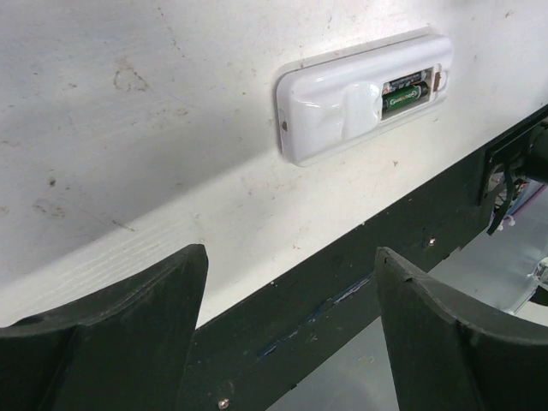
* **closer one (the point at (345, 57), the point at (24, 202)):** The point at (24, 202)
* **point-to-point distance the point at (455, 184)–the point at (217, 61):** 277 mm
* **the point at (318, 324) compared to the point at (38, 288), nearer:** The point at (38, 288)
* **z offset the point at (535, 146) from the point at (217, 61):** 222 mm
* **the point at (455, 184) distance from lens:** 349 mm
